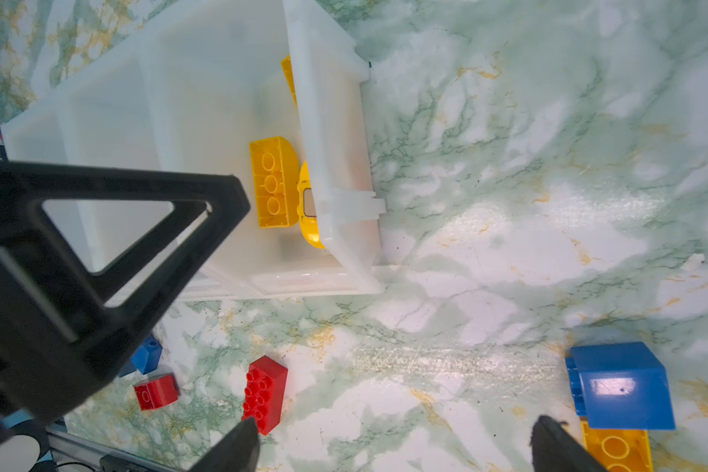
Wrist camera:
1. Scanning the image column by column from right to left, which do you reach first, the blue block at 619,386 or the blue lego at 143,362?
the blue block
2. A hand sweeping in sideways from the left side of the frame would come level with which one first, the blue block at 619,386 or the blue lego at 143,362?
the blue lego
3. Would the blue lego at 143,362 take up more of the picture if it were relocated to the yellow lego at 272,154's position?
yes
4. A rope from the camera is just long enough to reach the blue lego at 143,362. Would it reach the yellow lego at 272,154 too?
yes
